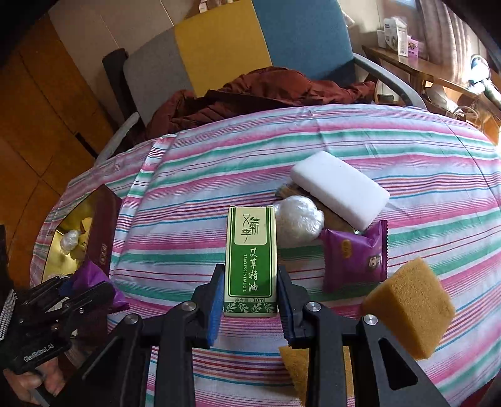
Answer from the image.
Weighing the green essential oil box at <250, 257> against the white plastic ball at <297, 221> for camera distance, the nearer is the green essential oil box.
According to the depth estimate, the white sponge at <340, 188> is 17 centimetres from the camera.
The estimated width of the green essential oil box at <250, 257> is 3 centimetres.
